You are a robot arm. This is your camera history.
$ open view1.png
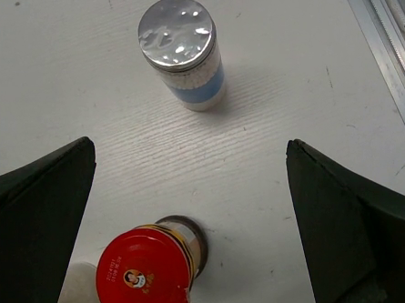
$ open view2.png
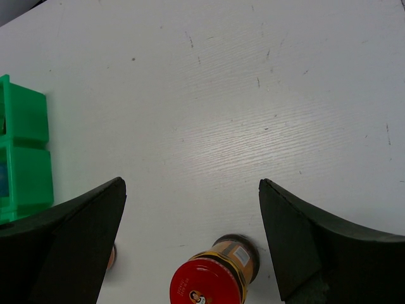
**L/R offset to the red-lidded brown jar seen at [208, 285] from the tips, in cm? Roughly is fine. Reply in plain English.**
To be in line with the red-lidded brown jar seen at [208, 285], the fingertips should slide 1 cm to the right.

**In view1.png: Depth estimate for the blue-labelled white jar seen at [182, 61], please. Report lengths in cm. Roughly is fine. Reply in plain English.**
From the look of it, the blue-labelled white jar seen at [182, 61] is 26 cm from the camera.

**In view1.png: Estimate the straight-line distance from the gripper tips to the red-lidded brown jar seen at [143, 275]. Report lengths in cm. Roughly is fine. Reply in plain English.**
The gap from the gripper tips to the red-lidded brown jar seen at [143, 275] is around 14 cm.

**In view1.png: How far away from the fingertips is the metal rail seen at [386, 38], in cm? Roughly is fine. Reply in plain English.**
The metal rail seen at [386, 38] sits 35 cm from the gripper's fingertips.

